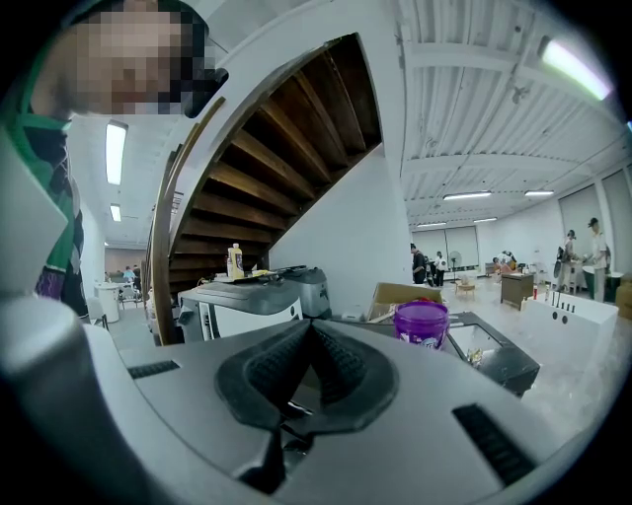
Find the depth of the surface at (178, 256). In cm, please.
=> 126.6 centimeters, roughly.
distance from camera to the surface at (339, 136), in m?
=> It's 1.310 meters away.
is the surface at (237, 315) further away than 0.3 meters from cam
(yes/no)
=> yes
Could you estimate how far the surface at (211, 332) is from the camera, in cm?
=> Approximately 58.8 centimeters.
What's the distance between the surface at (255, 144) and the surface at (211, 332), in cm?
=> The distance is about 122.5 centimeters.
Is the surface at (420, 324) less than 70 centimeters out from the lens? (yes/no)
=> yes
